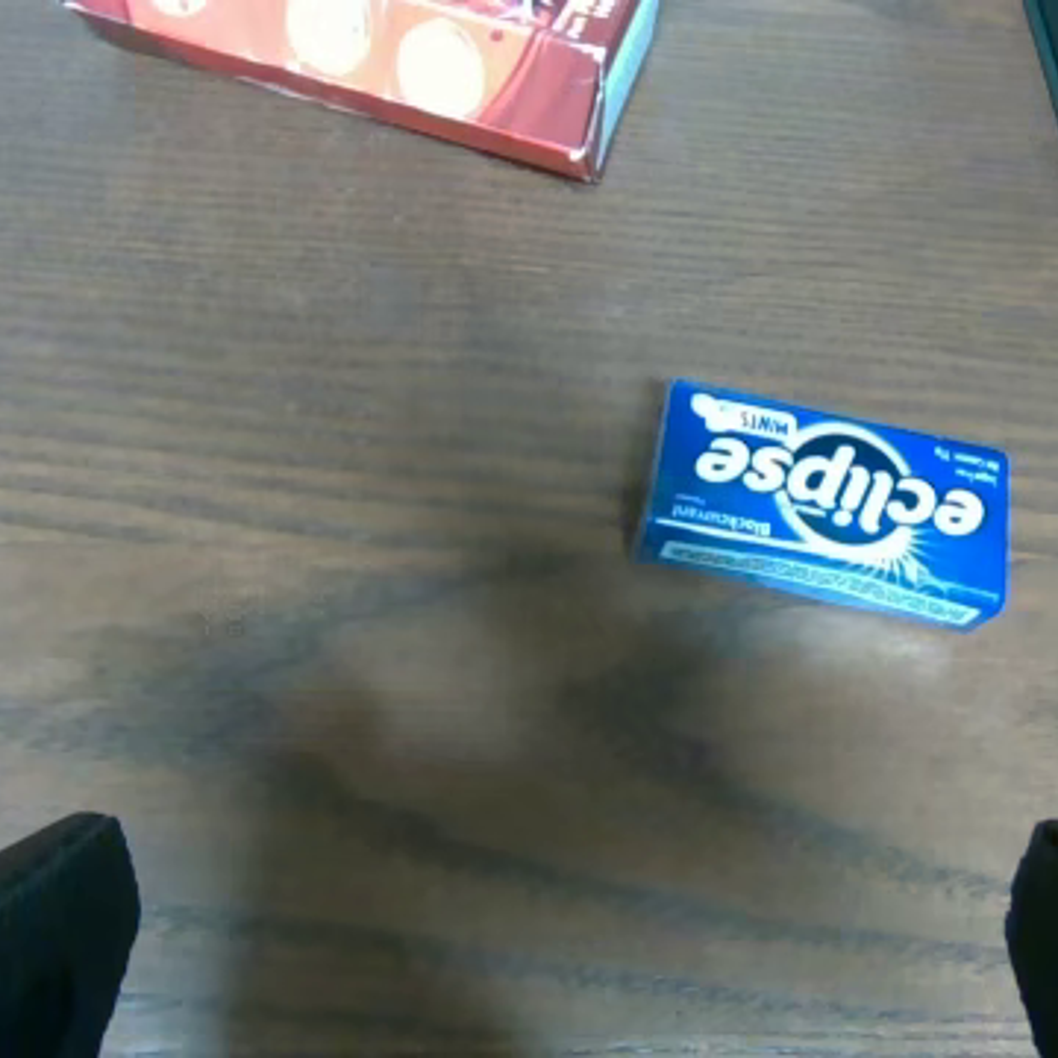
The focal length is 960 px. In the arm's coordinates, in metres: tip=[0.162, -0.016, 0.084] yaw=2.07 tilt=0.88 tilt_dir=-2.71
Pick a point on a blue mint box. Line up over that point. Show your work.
Blue mint box: pixel (836, 509)
Where the gripper would land: (519, 912)
Offset right in the image ≈ 0.063 m
Offset up in the image ≈ 0.077 m
Image right, in the arm's axes = (cos(yaw), sin(yaw)) = (cos(2.07), sin(2.07)) = (-0.479, 0.878)
Image up, in the arm's axes = (-sin(yaw), cos(yaw)) = (-0.878, -0.479)
Move = offset right * image right + offset up * image up = 0.063 * (-0.479, 0.878) + 0.077 * (-0.878, -0.479) = (-0.098, 0.018) m
Target = tip + move = (0.162, -0.016) + (-0.098, 0.018) = (0.064, 0.002) m
Length of the move = sqrt((-0.098)^2 + 0.018^2) = 0.100 m
Already lined up (within 0.02 m)? 0.100 >= 0.02, so no
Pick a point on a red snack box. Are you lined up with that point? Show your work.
Red snack box: pixel (504, 74)
Where the gripper would land: (519, 912)
Offset right in the image ≈ -0.010 m
Offset up in the image ≈ 0.183 m
Image right, in the arm's axes = (cos(yaw), sin(yaw)) = (cos(2.07), sin(2.07)) = (-0.479, 0.878)
Image up, in the arm's axes = (-sin(yaw), cos(yaw)) = (-0.878, -0.479)
Move = offset right * image right + offset up * image up = -0.010 * (-0.479, 0.878) + 0.183 * (-0.878, -0.479) = (-0.156, -0.096) m
Target = tip + move = (0.162, -0.016) + (-0.156, -0.096) = (0.006, -0.112) m
Length of the move = sqrt((-0.156)^2 + (-0.096)^2) = 0.183 m
Lined up (within 0.02 m)? 0.183 >= 0.02, so no
